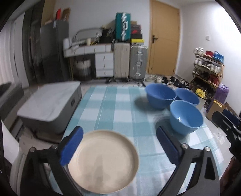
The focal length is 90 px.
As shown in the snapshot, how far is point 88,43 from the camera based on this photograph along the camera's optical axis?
1.422 metres

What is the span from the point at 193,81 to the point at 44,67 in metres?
3.233

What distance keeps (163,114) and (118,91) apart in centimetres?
29.9

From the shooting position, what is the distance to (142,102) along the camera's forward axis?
1.627 feet

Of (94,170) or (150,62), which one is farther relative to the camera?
(150,62)

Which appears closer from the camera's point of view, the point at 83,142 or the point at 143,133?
the point at 83,142

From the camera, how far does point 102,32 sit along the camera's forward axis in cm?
136.6

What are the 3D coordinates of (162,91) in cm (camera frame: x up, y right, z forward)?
(4.9, 24.8, 49.5)

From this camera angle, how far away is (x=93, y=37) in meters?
1.652

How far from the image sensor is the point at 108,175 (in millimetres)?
190

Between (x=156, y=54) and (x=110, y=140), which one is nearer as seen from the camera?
(x=110, y=140)

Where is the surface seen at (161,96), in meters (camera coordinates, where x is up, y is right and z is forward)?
(0.022, 0.245, 0.500)

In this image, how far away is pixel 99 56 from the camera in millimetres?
1567

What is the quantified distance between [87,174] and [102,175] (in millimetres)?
41

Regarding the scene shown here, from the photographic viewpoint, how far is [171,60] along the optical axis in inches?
83.86

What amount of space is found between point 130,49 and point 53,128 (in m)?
1.674

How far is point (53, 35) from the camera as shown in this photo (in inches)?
44.03
